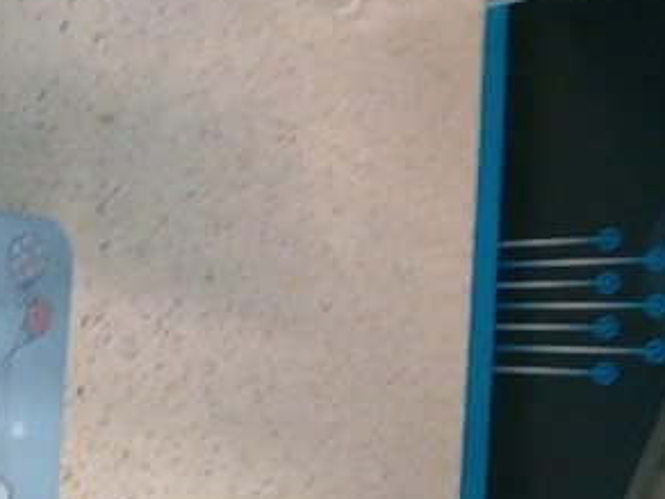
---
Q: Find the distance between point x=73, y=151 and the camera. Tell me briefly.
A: About 40.0 cm from the camera.
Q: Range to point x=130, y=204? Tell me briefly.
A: Looks like 42.8 cm.
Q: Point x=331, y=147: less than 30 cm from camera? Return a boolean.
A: False
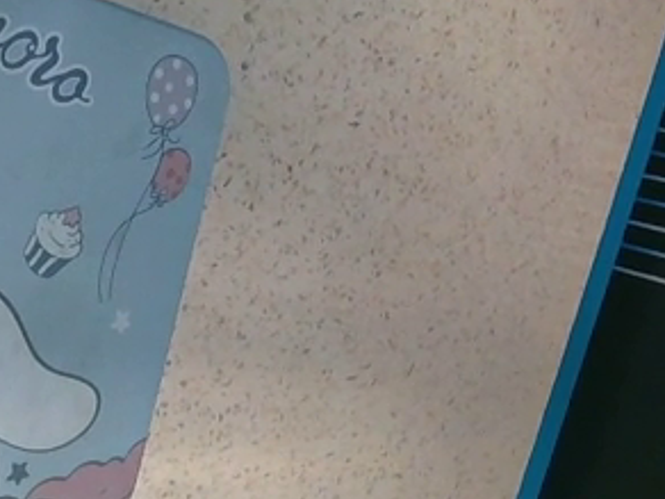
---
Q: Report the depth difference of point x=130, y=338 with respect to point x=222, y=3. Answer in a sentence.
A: Depth difference is -9.5 cm.
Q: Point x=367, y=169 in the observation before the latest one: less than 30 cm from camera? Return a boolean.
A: False
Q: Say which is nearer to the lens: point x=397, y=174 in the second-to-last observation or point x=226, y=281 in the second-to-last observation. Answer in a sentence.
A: That would be point x=226, y=281 in the second-to-last observation.
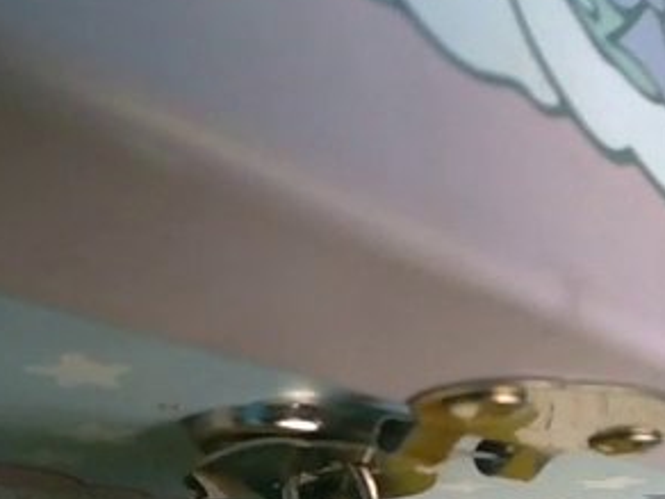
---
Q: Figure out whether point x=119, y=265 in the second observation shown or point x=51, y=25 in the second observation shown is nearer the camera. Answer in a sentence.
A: The closer one is point x=51, y=25 in the second observation shown.
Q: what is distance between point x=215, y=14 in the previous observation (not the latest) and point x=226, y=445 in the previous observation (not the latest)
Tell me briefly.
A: About 17.7 cm apart.
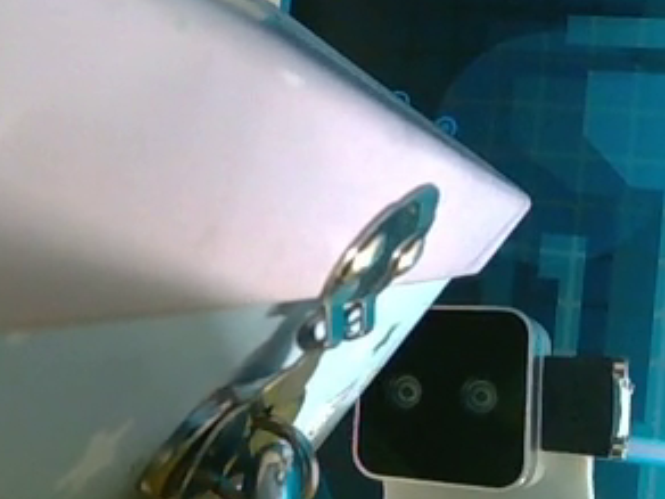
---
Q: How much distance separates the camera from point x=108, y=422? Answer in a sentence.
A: That's 7.5 cm.
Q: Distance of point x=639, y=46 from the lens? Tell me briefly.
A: 69.2 cm or so.
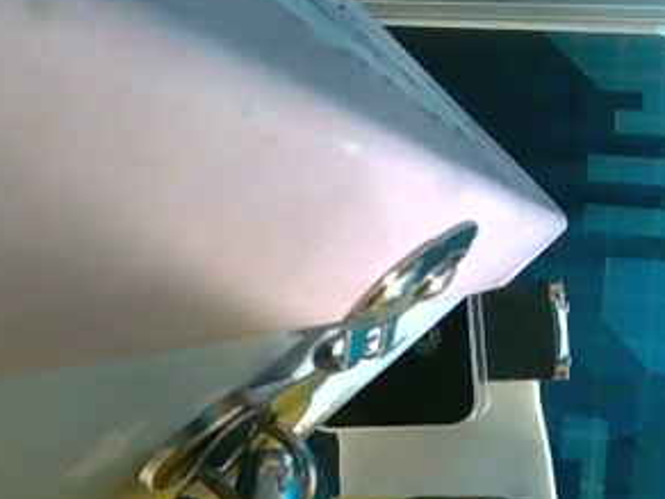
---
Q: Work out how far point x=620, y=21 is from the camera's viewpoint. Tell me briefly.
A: Roughly 75.7 cm.
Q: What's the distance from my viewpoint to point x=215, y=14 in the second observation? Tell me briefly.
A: 30.8 cm, roughly.
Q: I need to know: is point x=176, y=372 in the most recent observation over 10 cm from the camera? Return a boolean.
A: False
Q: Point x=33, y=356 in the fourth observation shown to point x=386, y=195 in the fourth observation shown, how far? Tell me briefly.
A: Straight line: 4.9 cm.
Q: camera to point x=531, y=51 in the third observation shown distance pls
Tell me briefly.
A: Roughly 4.5 cm.
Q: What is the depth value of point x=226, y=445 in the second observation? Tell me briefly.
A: Roughly 37.2 cm from the viewpoint.
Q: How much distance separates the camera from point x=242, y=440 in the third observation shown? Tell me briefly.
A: 6.5 cm.
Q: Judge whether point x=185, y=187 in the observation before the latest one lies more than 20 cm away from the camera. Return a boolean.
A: False
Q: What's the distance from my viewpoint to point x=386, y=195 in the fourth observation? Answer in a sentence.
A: I'd estimate 10.1 cm.
